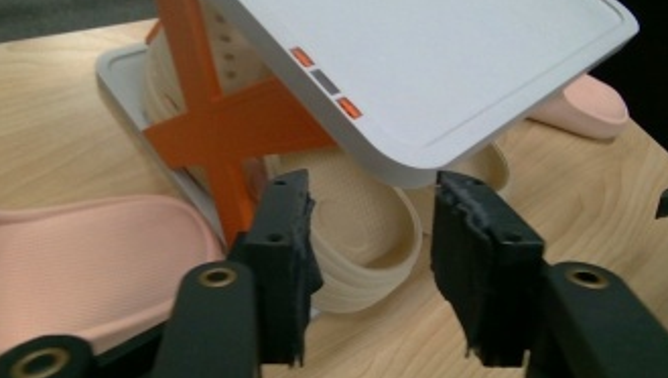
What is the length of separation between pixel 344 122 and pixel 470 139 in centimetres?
4.9

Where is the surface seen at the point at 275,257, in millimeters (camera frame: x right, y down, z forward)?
(-10, 12, 76)

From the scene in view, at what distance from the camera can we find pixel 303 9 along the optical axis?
181 mm

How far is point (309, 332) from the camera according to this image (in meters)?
0.280

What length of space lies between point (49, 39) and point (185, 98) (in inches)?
7.82

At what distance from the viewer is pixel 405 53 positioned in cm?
18.6

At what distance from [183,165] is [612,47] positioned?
0.260 metres

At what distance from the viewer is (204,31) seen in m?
0.202

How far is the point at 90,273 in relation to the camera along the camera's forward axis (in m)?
0.244

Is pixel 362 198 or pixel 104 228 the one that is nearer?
pixel 104 228

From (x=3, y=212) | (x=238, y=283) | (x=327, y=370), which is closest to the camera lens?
(x=238, y=283)

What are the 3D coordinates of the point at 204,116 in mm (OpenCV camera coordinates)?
(-67, -37, 229)

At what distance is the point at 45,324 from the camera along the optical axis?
22.6cm

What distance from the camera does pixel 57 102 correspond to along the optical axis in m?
0.318

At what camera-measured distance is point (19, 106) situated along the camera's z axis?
0.306 meters

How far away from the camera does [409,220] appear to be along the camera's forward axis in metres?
0.278

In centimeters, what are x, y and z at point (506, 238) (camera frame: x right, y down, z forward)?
(3.0, 0.9, 7.7)

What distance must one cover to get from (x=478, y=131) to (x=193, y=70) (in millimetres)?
136

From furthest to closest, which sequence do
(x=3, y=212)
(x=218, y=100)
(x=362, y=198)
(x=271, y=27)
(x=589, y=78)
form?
(x=589, y=78)
(x=362, y=198)
(x=3, y=212)
(x=218, y=100)
(x=271, y=27)

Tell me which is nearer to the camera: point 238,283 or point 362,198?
point 238,283

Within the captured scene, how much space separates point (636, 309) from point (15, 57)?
404 millimetres

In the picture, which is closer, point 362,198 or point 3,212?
point 3,212

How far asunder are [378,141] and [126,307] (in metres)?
0.180
